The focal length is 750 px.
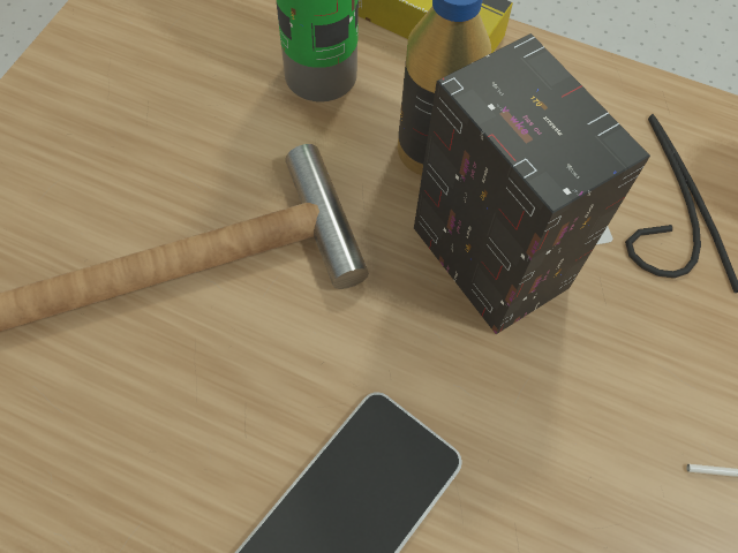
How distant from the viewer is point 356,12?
551 millimetres

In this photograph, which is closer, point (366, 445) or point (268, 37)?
point (366, 445)

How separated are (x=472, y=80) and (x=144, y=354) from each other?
0.280 meters

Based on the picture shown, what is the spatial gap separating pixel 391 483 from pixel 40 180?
1.131ft

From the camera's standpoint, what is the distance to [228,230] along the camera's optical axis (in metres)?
0.524

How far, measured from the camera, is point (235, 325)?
520mm

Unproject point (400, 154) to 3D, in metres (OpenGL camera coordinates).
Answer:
(0.024, 0.094, -0.581)

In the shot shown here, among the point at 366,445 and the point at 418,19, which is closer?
the point at 366,445

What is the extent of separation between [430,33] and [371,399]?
23.4 cm

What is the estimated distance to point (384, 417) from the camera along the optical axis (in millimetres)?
486

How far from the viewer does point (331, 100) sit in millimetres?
609

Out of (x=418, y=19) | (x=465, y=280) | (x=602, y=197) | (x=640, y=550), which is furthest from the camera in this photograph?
(x=418, y=19)

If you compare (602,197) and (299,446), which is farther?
(299,446)

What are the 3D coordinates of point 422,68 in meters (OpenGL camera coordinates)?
(0.034, 0.133, -0.481)

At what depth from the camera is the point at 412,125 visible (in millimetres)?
535

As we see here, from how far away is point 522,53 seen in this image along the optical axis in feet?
1.385

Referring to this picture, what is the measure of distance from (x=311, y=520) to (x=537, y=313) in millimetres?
209

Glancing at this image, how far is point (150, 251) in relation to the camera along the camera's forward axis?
1.695 feet

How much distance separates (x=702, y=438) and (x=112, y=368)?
39.2 cm

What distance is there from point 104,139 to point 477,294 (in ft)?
1.026

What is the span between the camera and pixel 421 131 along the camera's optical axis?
0.534 metres

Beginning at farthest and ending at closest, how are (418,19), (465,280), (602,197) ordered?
1. (418,19)
2. (465,280)
3. (602,197)

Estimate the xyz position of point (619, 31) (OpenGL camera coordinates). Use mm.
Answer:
(616, 602, -1854)
